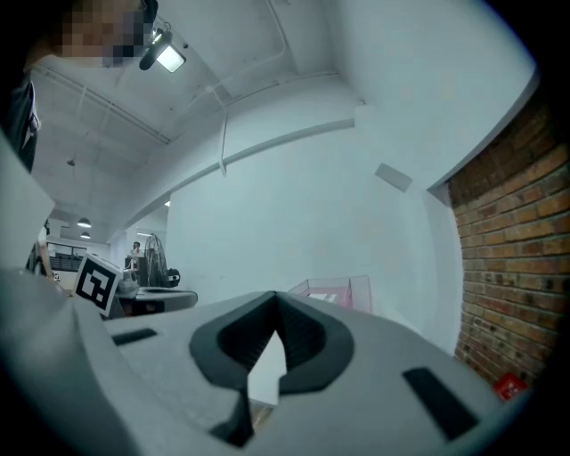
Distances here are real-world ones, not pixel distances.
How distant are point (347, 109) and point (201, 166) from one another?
4.793 ft

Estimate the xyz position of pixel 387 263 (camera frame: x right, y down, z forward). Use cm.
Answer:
(60.4, 20.1, 64.9)

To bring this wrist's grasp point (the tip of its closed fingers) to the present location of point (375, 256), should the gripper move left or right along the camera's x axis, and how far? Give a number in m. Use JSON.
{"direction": "right", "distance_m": 0.540}

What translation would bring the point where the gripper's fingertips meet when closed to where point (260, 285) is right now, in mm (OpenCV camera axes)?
(-147, 337, 764)

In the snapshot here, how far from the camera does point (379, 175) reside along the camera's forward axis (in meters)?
0.71

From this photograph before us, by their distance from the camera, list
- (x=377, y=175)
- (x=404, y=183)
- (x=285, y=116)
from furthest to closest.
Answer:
1. (x=285, y=116)
2. (x=377, y=175)
3. (x=404, y=183)

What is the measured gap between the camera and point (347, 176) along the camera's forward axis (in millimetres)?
801

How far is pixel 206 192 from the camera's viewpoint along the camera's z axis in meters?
1.19

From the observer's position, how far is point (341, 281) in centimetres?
60.3

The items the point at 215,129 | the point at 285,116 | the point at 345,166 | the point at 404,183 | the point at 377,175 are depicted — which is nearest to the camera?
the point at 404,183

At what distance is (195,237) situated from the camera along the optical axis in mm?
1145

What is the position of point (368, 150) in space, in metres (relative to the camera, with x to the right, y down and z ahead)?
(0.598, -0.544, 0.777)

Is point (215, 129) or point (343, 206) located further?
point (215, 129)

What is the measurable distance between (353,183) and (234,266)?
39.72 inches

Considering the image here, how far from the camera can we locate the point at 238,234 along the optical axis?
0.99m

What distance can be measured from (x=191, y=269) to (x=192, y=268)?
19 millimetres

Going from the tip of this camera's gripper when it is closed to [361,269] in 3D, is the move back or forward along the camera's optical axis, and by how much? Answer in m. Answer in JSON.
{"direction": "forward", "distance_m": 0.590}

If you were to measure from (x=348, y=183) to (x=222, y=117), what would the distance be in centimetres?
167.5

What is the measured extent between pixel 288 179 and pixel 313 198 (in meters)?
0.23

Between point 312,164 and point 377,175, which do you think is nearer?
point 377,175

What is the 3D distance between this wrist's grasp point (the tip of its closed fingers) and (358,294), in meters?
0.64

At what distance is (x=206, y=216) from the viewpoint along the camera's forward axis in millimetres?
1134

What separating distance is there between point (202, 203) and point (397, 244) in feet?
5.18

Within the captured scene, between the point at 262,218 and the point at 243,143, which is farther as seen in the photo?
the point at 243,143

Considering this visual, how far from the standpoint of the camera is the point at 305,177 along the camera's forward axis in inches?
35.19

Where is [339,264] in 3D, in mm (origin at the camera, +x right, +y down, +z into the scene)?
(332, 209, 740)

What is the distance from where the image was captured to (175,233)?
1.27 metres
